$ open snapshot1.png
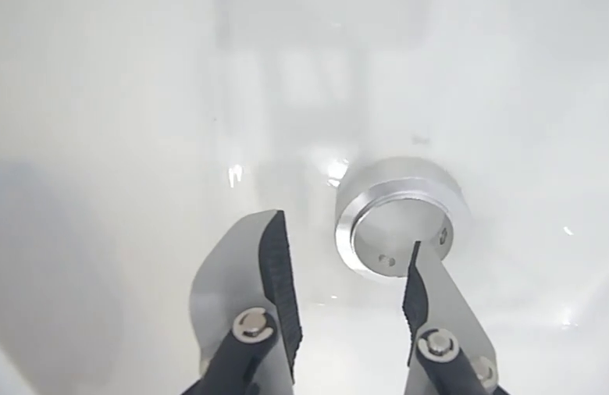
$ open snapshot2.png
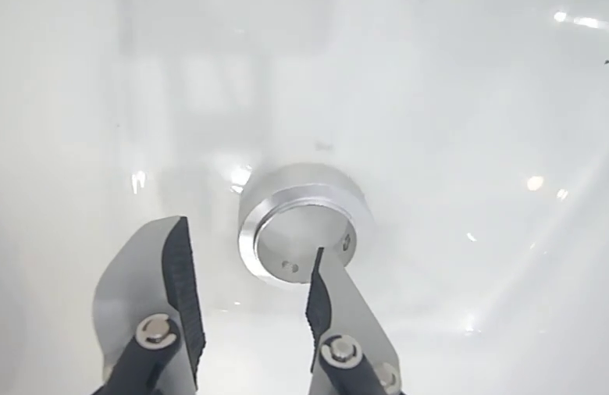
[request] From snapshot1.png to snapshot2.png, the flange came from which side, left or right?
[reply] Right.
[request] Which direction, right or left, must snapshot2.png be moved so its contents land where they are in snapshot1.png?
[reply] Right.
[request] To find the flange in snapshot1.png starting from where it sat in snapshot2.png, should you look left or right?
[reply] Right.
